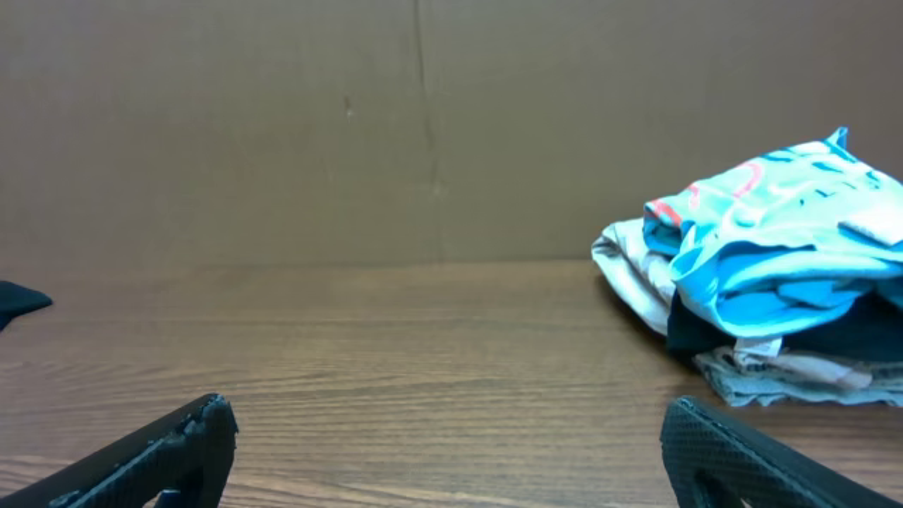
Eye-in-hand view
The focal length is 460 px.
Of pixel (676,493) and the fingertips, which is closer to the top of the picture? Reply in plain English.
The fingertips are nearer the top of the picture than pixel (676,493).
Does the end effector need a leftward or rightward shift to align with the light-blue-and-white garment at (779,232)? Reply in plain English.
The light-blue-and-white garment at (779,232) lies to the gripper's right.
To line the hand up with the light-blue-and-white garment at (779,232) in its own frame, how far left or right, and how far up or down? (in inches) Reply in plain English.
To line the gripper up with the light-blue-and-white garment at (779,232) in its own frame, it should move 8.5 inches to the right and 1.6 inches down.
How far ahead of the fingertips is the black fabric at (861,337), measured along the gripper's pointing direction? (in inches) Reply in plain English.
In the pointing direction, the distance still to close between the jaws and the black fabric at (861,337) is 6.8 inches.
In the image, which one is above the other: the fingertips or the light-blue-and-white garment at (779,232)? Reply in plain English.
In the image, the light-blue-and-white garment at (779,232) is above the fingertips.
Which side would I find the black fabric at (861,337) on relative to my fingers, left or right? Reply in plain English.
For alignment with the black fabric at (861,337), the direction of travel is right.
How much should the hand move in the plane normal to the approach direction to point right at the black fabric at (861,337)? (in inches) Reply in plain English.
To center the black fabric at (861,337) on the tool axis, the gripper moves 10.4 inches to the right and 3.9 inches down.
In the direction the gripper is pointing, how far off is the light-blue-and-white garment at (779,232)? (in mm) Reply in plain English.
Along the tool axis, the light-blue-and-white garment at (779,232) sits beyond the tool tip by 204 millimetres.
